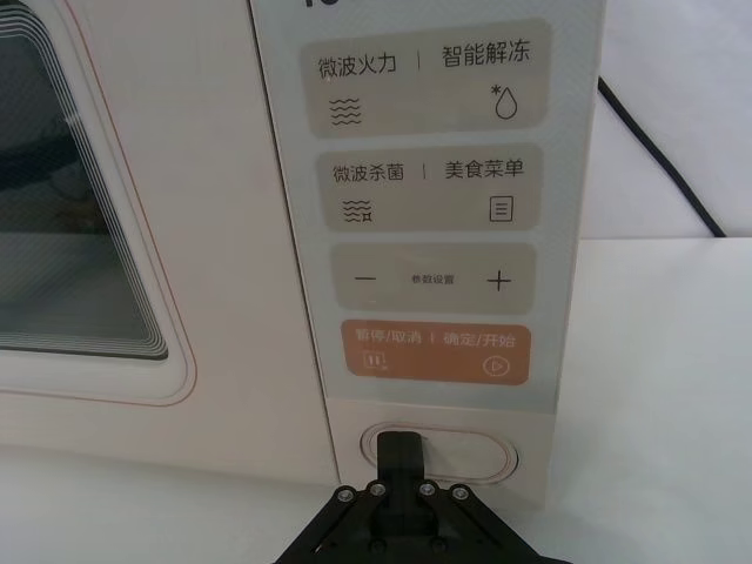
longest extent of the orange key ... 5.8 cm
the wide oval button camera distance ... 16.4 cm
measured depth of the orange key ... 14.4 cm
